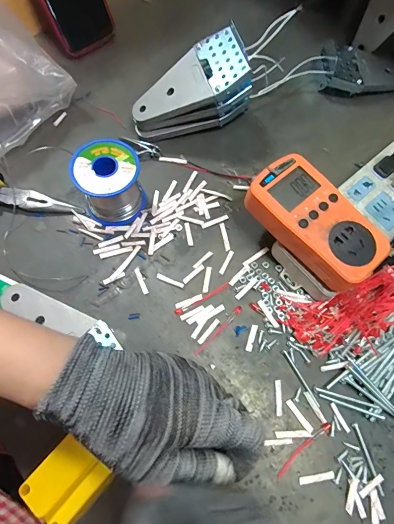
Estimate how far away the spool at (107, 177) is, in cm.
34.9
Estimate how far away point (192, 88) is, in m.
0.351
